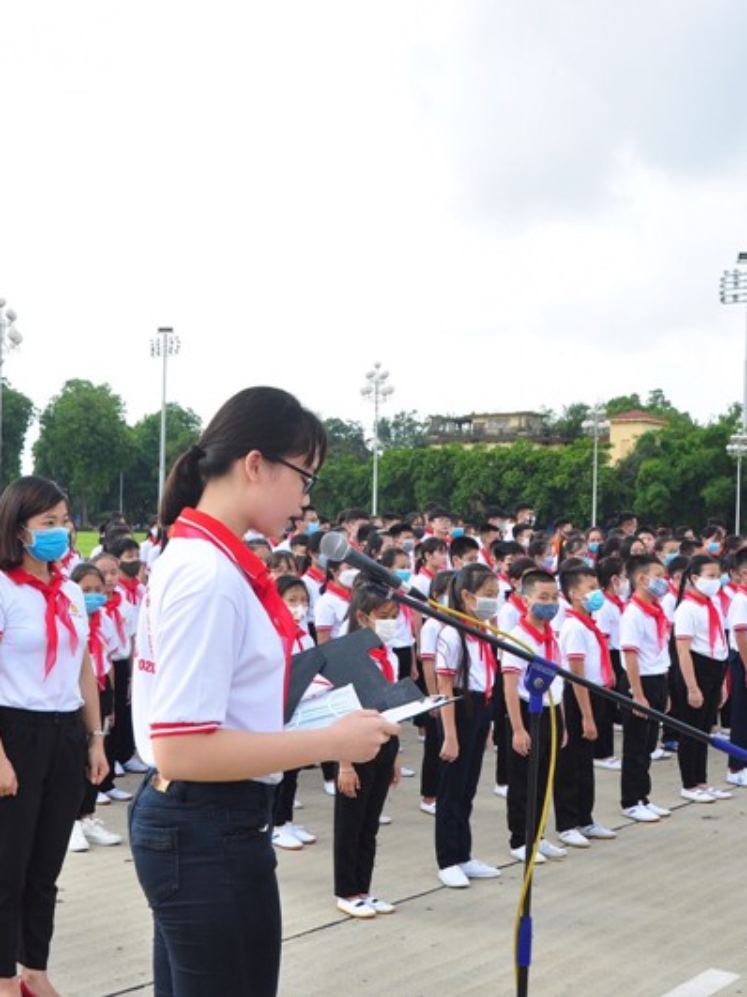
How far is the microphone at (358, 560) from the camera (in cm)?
277.9
